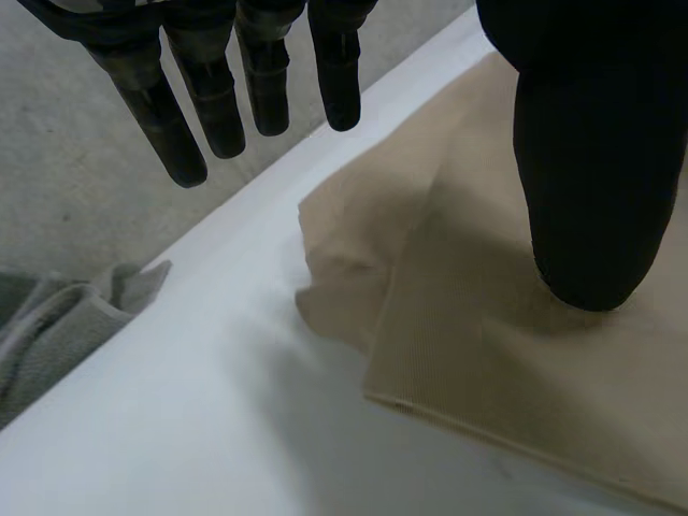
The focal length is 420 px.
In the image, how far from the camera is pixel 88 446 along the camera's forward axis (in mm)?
238

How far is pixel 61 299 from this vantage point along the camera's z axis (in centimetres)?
38.9

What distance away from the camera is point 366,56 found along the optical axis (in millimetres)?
667

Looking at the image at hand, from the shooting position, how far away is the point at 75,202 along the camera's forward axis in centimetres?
49.0

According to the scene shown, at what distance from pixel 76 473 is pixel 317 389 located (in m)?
0.152

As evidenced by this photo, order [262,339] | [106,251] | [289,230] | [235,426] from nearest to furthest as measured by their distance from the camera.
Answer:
1. [235,426]
2. [262,339]
3. [289,230]
4. [106,251]

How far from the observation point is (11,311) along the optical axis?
437mm

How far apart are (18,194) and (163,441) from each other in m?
0.407

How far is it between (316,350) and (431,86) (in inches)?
14.29

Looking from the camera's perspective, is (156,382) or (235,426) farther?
(156,382)

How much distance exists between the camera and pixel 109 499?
19.0 cm

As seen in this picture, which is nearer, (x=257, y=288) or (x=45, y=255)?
(x=257, y=288)

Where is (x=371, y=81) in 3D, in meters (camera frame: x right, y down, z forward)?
(0.043, -0.292, 0.680)

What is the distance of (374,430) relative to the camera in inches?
5.69

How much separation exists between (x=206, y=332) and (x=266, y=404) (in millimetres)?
105

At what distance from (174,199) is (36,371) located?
0.882 feet

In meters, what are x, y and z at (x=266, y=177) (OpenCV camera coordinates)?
(-0.104, -0.110, 0.554)

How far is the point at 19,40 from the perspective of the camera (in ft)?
1.451

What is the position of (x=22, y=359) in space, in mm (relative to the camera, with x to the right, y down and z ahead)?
(-265, 81, 343)

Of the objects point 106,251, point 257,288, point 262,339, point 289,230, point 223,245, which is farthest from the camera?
point 106,251

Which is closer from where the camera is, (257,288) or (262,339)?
(262,339)

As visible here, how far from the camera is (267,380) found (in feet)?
0.650

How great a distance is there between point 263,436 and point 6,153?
1.549ft
